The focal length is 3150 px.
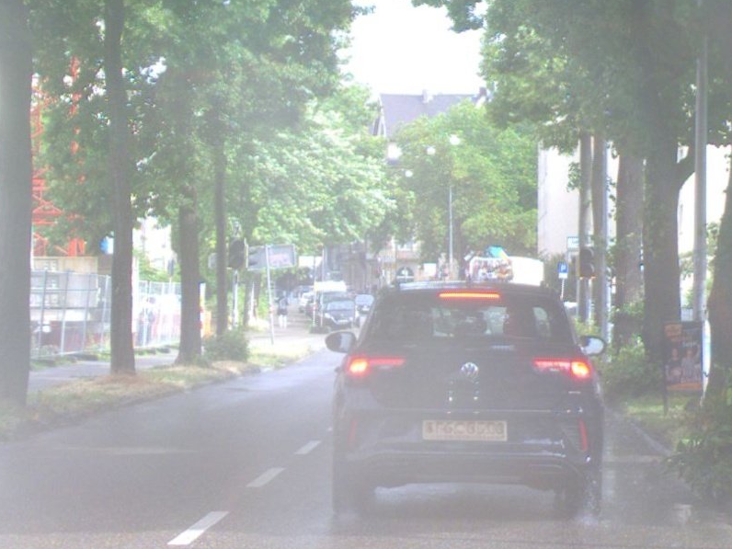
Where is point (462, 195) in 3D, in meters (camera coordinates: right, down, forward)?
(0.60, -0.49, 19.65)

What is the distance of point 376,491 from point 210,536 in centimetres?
165

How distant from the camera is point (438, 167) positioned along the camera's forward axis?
19.8 m

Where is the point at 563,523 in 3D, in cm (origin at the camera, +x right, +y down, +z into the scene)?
(123, 155, 1963)

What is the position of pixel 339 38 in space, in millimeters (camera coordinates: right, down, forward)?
(-538, -4852, 65167)

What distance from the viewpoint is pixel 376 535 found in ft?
63.5

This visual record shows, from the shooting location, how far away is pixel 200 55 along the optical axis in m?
62.0

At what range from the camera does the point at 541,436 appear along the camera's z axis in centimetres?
1943

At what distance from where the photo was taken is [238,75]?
2487 inches

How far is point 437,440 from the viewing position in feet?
65.0

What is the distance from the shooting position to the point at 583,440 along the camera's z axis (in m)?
19.6

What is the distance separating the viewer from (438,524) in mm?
19534

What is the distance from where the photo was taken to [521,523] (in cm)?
1963
